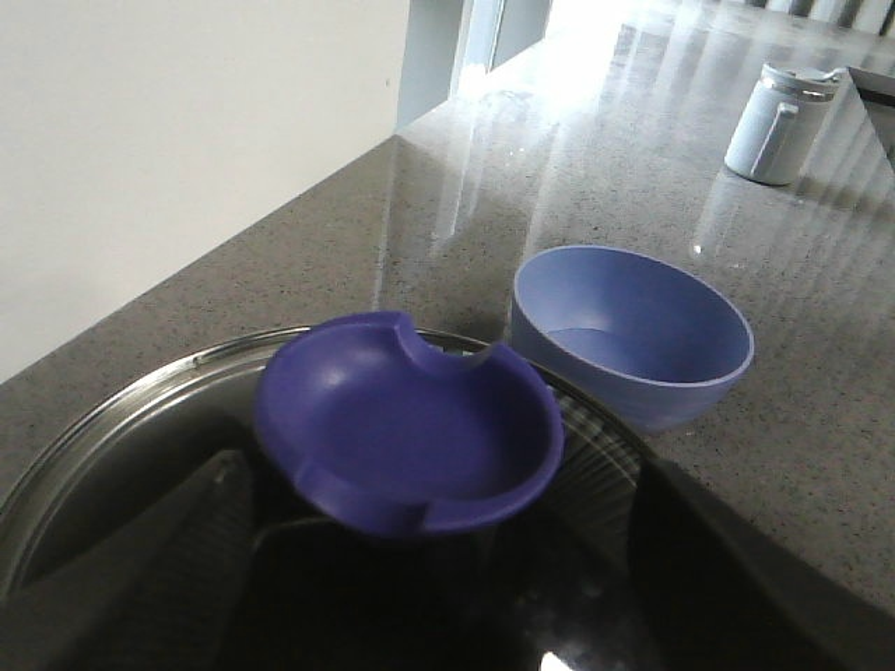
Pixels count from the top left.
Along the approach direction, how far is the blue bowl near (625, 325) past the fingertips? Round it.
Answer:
36 centimetres.
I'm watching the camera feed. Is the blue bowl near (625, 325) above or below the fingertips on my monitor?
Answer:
Above.
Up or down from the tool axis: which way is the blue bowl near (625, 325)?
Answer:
Down.
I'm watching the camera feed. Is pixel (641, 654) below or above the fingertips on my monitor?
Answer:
Below.
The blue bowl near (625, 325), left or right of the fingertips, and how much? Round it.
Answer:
13 centimetres right.
